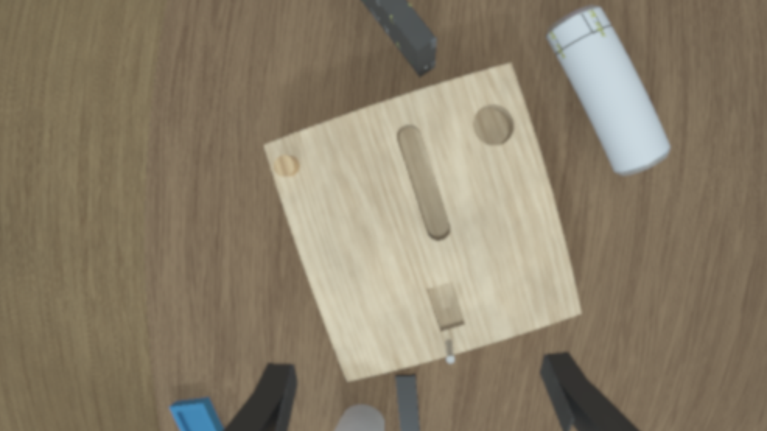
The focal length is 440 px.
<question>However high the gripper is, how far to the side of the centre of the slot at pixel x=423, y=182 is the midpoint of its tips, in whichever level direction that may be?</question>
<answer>~6.5 cm.</answer>
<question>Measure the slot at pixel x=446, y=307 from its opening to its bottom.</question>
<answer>~1.1 cm.</answer>
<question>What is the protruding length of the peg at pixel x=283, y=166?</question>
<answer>~1.5 cm.</answer>
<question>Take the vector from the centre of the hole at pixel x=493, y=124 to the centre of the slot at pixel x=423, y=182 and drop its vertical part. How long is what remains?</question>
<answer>~6.9 cm.</answer>
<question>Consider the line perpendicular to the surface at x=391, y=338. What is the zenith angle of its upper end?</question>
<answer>~0°.</answer>
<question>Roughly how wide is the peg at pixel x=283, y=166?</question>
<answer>~1.7 cm.</answer>
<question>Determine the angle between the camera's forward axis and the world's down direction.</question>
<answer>~8°.</answer>
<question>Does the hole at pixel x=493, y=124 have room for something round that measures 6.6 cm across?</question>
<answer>No.</answer>
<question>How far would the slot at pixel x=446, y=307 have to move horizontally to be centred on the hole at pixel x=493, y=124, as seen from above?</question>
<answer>~14.6 cm.</answer>
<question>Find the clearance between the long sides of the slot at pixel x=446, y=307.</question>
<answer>~2.1 cm.</answer>
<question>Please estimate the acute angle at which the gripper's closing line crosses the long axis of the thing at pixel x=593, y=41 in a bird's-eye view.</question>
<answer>~63°.</answer>
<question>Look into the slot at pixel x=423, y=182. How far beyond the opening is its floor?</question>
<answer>~2.7 cm.</answer>
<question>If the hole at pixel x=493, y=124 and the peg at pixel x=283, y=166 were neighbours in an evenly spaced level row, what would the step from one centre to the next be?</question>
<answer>~16.0 cm.</answer>
